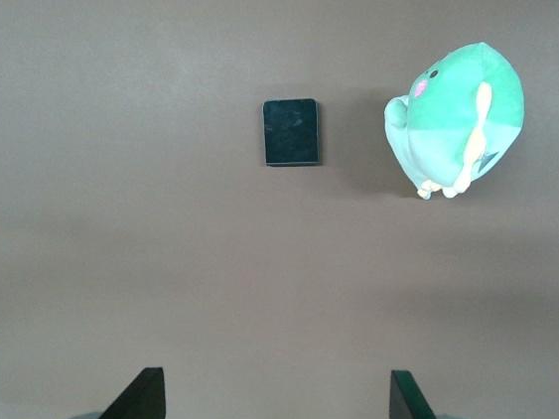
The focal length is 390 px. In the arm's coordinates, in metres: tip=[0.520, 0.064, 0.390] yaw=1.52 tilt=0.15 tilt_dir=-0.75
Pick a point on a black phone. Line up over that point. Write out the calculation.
Black phone: at (291, 129)
Spot straight below the gripper: (322, 218)
Error right in the image ≈ -0.040 m
Error up in the image ≈ 0.122 m
Image right, in the arm's axes = (cos(yaw), sin(yaw)) = (cos(1.52), sin(1.52)) = (0.051, 0.999)
Image up, in the arm's axes = (-sin(yaw), cos(yaw)) = (-0.999, 0.051)
Move = error right * image right + error up * image up = -0.040 * (0.051, 0.999) + 0.122 * (-0.999, 0.051) = (-0.124, -0.034) m
Target = tip + move = (0.520, 0.064) + (-0.124, -0.034) = (0.396, 0.030) m
Distance to move = sqrt((-0.124)^2 + (-0.034)^2) = 0.129 m
Lined up before the move (within 0.02 m)? 0.129 >= 0.02, so no
